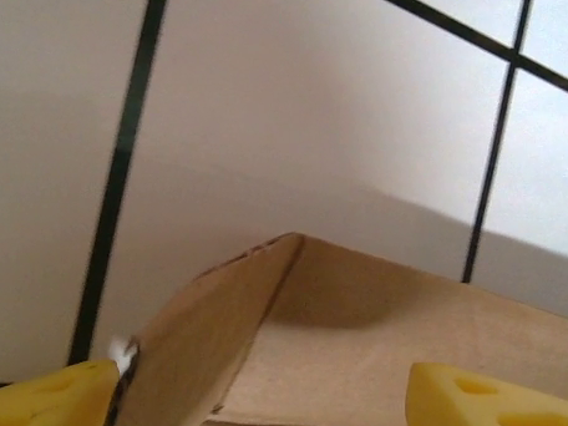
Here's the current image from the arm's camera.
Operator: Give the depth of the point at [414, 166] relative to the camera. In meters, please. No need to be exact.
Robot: 0.13
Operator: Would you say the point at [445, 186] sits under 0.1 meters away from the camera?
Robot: No.
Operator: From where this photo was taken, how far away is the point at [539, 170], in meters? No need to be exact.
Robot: 0.15
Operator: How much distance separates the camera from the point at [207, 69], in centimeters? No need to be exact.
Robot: 10
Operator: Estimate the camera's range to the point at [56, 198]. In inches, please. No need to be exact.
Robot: 3
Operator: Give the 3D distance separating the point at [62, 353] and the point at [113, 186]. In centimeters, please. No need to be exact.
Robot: 3
